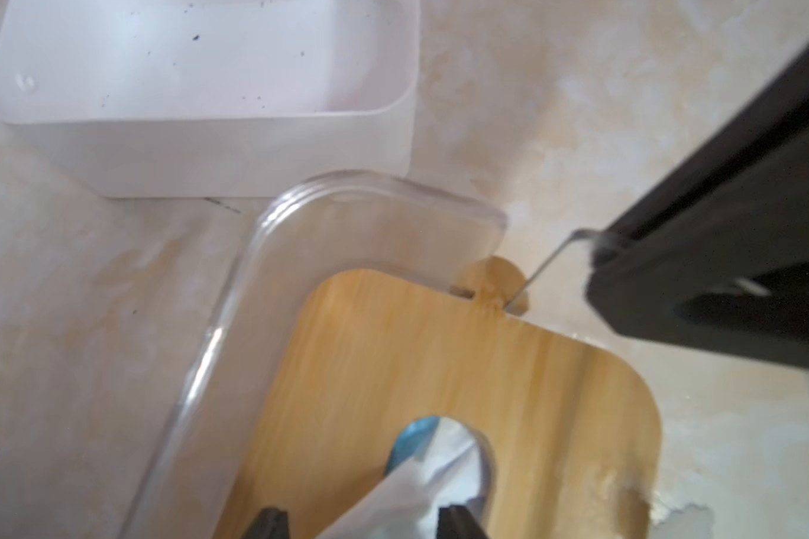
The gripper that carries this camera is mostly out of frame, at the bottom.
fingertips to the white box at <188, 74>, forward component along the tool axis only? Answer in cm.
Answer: about 20.1 cm
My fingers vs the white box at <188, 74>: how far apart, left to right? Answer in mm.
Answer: 99 mm left
